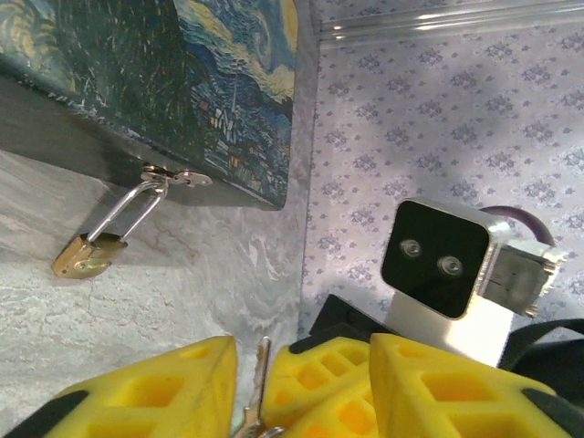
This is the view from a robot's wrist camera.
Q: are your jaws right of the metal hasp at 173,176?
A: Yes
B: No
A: A: Yes
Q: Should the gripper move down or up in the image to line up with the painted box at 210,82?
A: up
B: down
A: A: up
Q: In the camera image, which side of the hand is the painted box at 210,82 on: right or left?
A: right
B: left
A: B: left
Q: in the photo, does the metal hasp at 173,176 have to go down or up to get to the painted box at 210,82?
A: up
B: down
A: A: up
